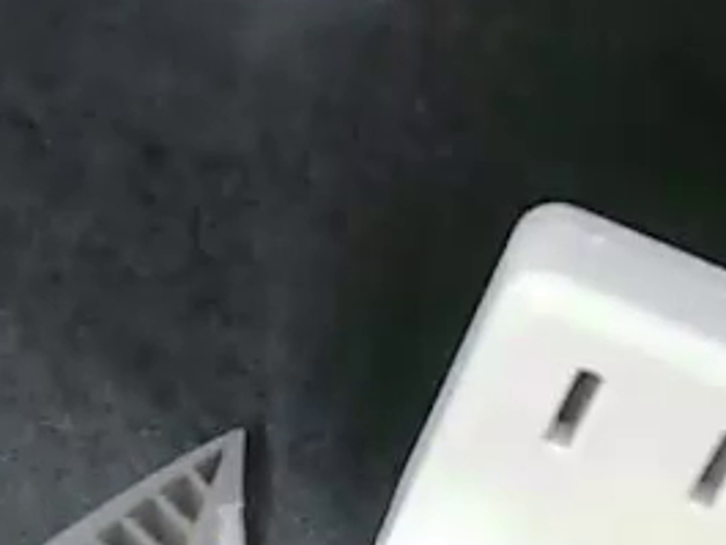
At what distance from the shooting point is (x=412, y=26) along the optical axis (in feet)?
0.370

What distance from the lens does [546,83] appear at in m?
0.112

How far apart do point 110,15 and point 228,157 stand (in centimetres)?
1.8

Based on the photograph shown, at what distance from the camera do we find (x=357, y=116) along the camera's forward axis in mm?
117

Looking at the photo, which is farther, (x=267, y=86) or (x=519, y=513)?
(x=267, y=86)

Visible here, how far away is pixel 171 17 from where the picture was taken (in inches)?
4.65

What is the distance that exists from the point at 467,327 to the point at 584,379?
0.096ft

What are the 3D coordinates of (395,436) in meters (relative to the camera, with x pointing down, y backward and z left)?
(0.017, -0.128, -0.003)

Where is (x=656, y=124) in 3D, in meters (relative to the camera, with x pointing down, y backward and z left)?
(-0.013, -0.111, -0.026)

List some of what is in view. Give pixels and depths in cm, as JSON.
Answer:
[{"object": "socket", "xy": [601, 494], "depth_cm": 9.5}]

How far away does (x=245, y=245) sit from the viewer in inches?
4.90

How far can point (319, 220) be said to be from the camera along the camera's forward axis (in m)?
0.122

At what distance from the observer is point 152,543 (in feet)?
0.358

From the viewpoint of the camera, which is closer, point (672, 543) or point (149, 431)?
point (672, 543)

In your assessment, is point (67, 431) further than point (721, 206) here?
Yes

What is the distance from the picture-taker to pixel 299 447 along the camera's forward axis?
131 mm

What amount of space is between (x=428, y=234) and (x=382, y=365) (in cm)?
1.5

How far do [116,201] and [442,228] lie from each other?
1.33 inches
